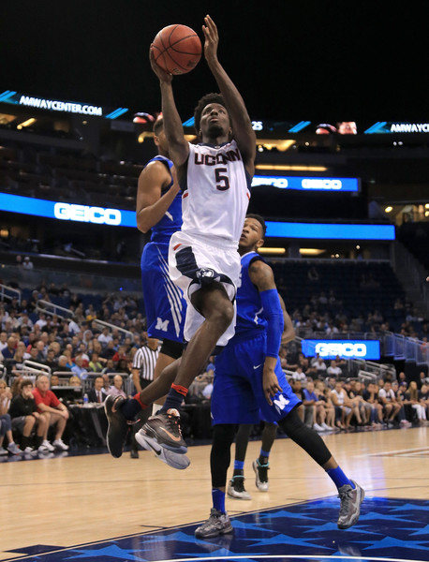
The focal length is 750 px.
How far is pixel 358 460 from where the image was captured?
374 inches

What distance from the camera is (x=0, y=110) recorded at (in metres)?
35.8

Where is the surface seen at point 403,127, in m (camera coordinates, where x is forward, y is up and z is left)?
(43.44, 8.93, -11.00)

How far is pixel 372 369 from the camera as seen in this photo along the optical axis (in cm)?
2702

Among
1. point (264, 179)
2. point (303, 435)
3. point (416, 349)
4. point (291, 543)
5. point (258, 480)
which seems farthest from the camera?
point (264, 179)

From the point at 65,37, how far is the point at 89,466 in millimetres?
26489

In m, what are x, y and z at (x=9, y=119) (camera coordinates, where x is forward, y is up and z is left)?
(36.09, 7.83, 9.91)

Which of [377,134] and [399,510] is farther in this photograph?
[377,134]

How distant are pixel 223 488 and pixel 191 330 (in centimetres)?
102

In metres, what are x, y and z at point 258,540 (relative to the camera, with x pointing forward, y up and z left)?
(4.11, -1.43, -0.24)

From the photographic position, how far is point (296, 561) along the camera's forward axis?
3.52m

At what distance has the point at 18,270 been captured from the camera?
89.1 ft

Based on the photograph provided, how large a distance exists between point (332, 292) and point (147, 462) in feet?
87.3

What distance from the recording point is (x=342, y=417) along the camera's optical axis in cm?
1825

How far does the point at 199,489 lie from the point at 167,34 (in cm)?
410

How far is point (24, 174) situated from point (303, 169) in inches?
687

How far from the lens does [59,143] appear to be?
34500 millimetres

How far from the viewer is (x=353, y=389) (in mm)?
20234

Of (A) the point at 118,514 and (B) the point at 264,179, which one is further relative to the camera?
(B) the point at 264,179

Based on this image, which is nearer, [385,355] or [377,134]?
[385,355]

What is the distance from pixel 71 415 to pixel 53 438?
1.49 feet

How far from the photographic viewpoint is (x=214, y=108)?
4582 millimetres

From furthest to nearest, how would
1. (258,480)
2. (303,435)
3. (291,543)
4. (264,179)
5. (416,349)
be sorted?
(264,179) > (416,349) > (258,480) > (303,435) > (291,543)
